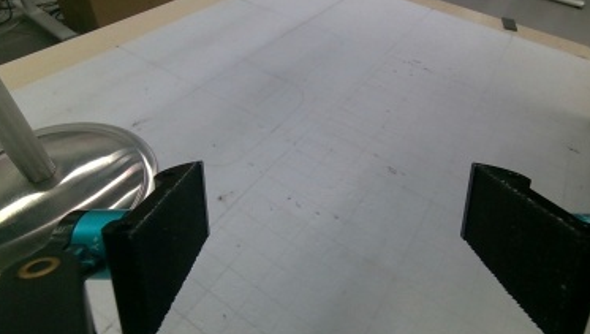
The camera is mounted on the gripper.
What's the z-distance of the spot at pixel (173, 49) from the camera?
40.6 cm

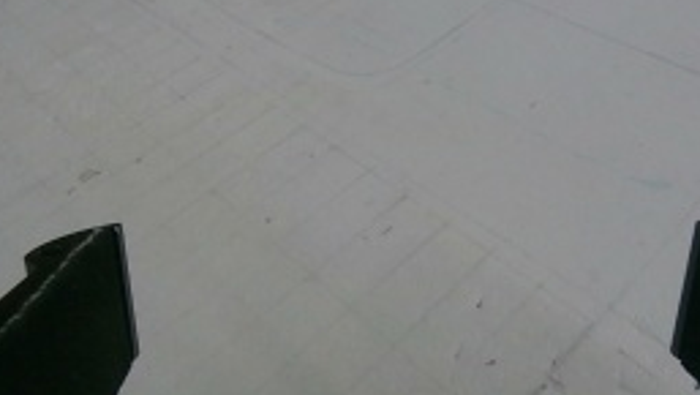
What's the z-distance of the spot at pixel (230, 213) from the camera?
22.3 cm

